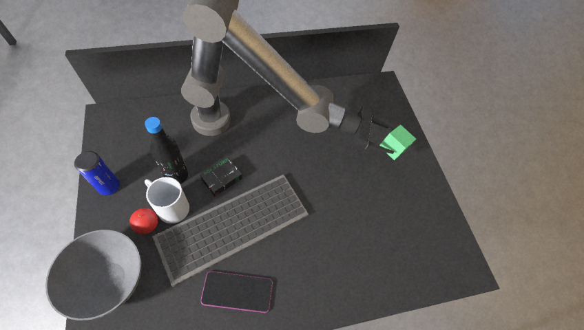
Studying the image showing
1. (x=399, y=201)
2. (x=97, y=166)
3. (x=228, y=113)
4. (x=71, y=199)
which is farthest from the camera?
(x=71, y=199)

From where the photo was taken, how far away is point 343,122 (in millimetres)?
878

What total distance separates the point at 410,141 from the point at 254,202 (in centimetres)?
43.4

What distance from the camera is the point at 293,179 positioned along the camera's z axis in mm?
926

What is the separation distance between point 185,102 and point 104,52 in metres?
0.250

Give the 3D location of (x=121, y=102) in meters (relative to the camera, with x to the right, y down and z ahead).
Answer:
(-0.503, -0.186, 1.010)

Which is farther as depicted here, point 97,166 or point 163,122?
point 163,122

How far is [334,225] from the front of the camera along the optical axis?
869 mm

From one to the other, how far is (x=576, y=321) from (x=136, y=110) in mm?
2055

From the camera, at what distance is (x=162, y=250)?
0.792 metres

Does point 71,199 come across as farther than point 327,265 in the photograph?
Yes

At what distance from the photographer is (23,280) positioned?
4.859 feet

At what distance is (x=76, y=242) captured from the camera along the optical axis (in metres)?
0.735

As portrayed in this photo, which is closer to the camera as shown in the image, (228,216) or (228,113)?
(228,216)

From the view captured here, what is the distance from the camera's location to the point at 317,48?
1.110 metres

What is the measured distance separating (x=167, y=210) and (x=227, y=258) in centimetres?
17.9

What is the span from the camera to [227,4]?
64.8cm

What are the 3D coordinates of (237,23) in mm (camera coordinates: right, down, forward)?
(-107, -282, 677)

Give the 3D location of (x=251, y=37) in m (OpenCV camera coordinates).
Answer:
(-0.083, -0.262, 0.702)

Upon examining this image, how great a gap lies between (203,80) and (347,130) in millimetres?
381

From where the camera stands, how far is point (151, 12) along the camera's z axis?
2.393 m

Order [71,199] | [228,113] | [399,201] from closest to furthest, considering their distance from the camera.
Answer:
1. [399,201]
2. [228,113]
3. [71,199]

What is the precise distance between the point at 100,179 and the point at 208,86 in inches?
13.06
